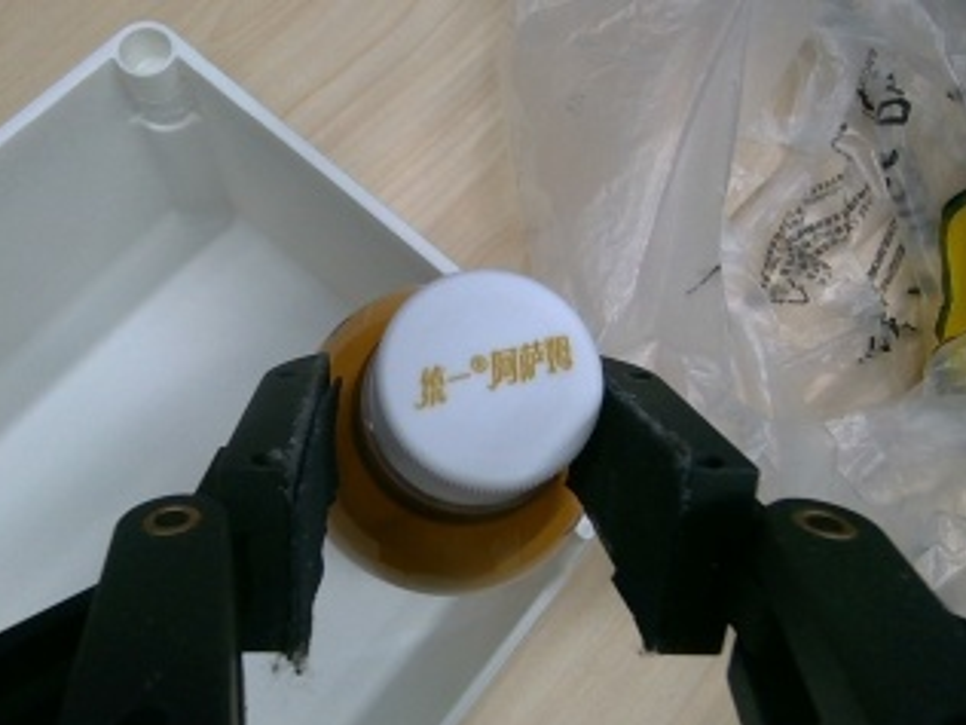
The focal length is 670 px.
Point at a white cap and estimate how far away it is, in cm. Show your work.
Location: (484, 380)
Edges: (417, 488), (547, 292)
Size in the image = √((547 - 417)² + (488 - 292)²) = 235 px
Real size ≈ 3.0 cm
Distance = focal length · real size / size in the image = 670 · 3.0 / 235 = 8.6 cm
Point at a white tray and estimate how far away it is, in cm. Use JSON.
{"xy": [13, 362], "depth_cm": 24.6}
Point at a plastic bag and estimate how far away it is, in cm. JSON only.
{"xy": [836, 313], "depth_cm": 26.6}
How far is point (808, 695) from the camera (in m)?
0.056
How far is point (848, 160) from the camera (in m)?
0.278
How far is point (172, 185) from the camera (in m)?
0.247
